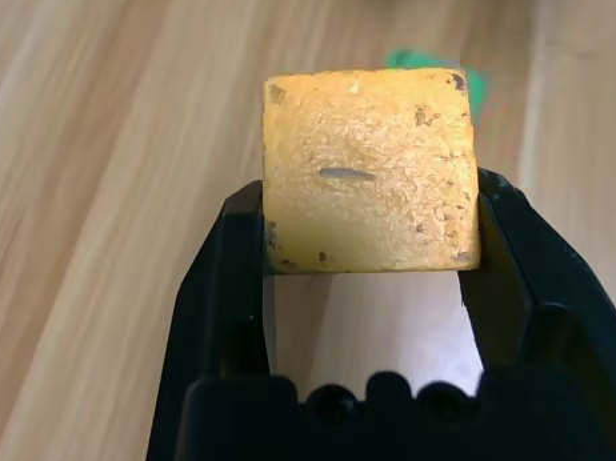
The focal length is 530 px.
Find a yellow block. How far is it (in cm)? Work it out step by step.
Position in the image: (372, 171)
Endpoints: (263, 174), (476, 167)
Apparent size = sqrt((476 - 263)^2 + (174 - 167)^2) = 213 px
Actual size: about 4.4 cm
Distance from the camera = focal length * actual size / apparent size = 530 * 4.4 / 213 = 10.9 cm
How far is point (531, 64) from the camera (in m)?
0.29
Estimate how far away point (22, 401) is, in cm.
25.4
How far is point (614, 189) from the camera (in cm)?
25.9
